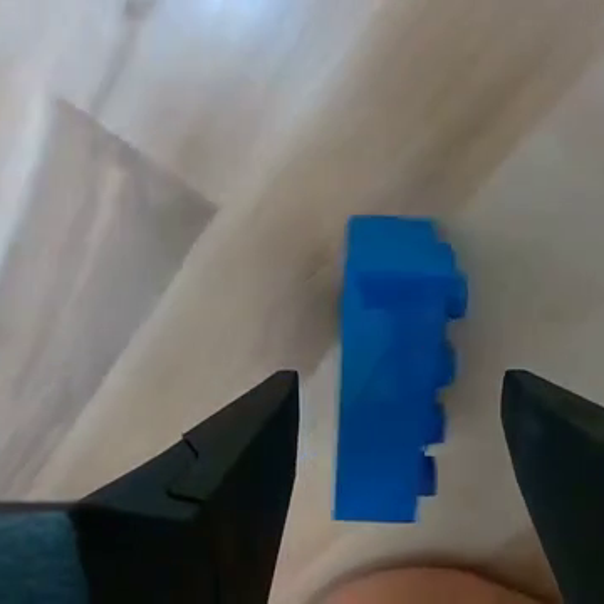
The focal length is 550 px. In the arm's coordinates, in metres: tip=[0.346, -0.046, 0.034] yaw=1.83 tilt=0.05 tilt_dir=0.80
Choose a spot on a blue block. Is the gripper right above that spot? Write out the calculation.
Blue block: pixel (393, 369)
Going straight down, the gripper lands at: (399, 401)
Offset right in the image ≈ -0.002 m
Offset up in the image ≈ 0.009 m
Image right, in the arm's axes = (cos(yaw), sin(yaw)) = (cos(1.83), sin(1.83)) = (-0.256, 0.967)
Image up, in the arm's axes = (-sin(yaw), cos(yaw)) = (-0.967, -0.256)
Move = offset right × image right + offset up × image up = -0.002 × (-0.256, 0.967) + 0.009 × (-0.967, -0.256) = (-0.008, -0.004) m
Goal = tip + move = (0.346, -0.046) + (-0.008, -0.004) = (0.338, -0.050) m
Length of the move = √((-0.008)² + (-0.004)²) = 0.009 m
Lined up (within 0.02 m)? 0.009 < 0.02, so yes
